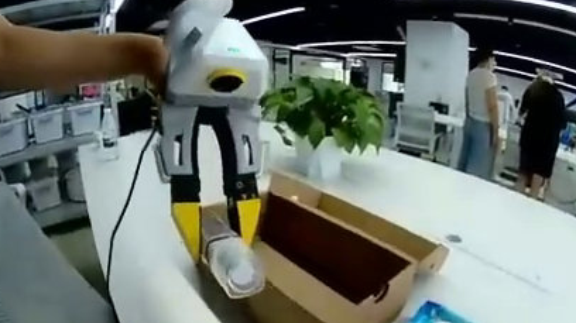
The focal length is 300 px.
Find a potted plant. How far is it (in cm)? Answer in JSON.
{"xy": [332, 117], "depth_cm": 76.8}
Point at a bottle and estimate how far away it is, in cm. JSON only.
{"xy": [236, 265], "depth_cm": 18.3}
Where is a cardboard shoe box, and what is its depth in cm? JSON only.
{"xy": [339, 264], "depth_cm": 41.3}
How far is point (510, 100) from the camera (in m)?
3.768
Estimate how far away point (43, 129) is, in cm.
181.0
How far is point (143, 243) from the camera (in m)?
0.526
